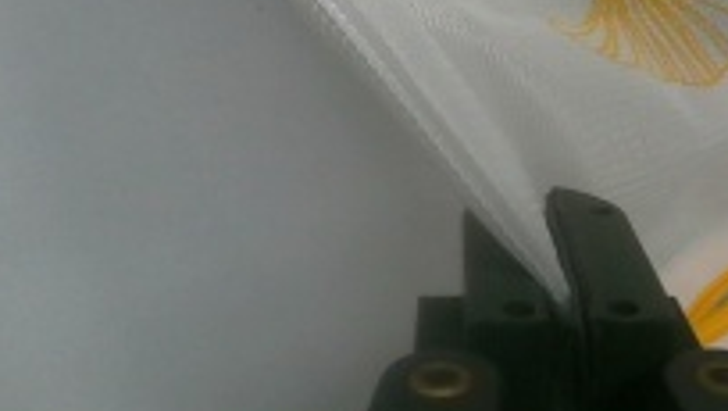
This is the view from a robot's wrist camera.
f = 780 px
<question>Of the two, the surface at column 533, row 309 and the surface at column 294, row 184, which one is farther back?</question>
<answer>The surface at column 294, row 184</answer>
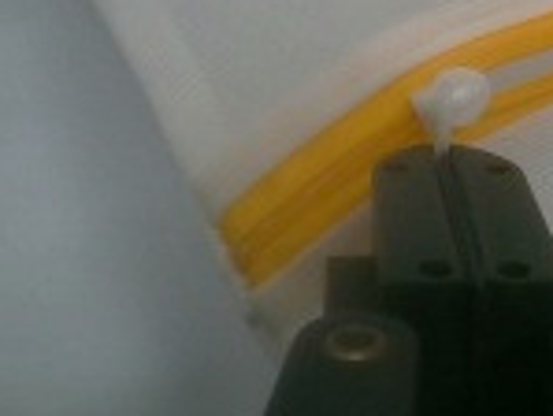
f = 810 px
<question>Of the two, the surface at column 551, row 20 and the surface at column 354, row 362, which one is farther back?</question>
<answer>The surface at column 551, row 20</answer>
